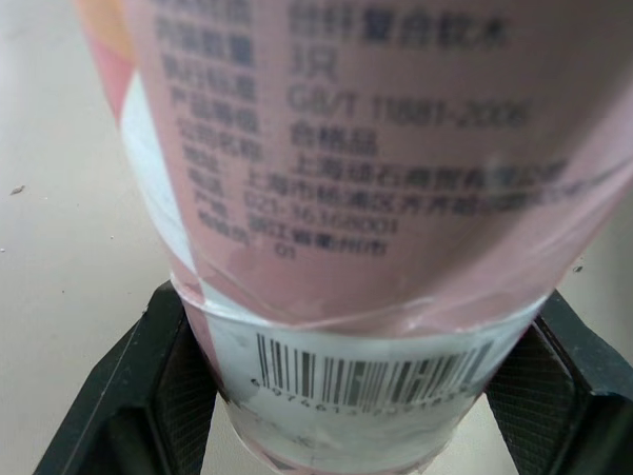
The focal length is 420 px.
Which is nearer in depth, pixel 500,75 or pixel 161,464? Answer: Pixel 500,75
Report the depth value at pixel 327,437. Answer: 2.5 inches
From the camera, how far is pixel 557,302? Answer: 2.7 inches
